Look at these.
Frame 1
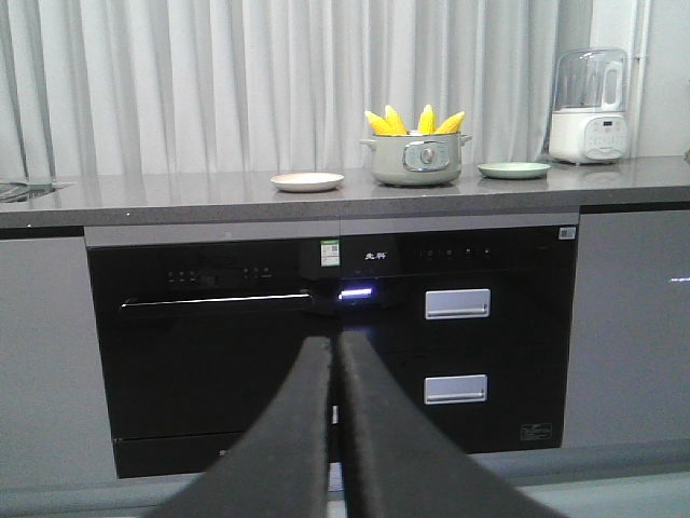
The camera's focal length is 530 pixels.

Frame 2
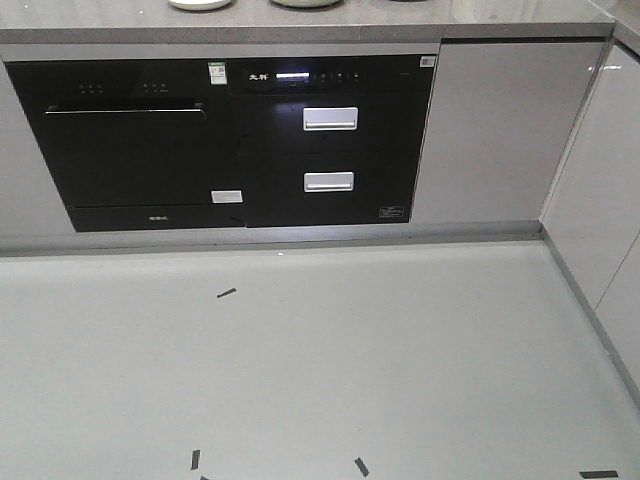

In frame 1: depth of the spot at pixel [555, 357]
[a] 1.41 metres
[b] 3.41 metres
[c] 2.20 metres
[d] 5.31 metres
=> a
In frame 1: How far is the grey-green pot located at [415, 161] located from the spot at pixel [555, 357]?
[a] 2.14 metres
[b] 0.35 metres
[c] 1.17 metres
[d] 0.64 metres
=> d
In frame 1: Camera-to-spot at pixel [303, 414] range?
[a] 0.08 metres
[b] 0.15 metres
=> a
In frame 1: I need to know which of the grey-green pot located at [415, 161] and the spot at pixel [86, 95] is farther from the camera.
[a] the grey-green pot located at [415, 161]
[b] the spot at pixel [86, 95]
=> b
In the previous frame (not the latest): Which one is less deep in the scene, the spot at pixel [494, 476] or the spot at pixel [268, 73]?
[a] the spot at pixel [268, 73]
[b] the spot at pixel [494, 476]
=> b
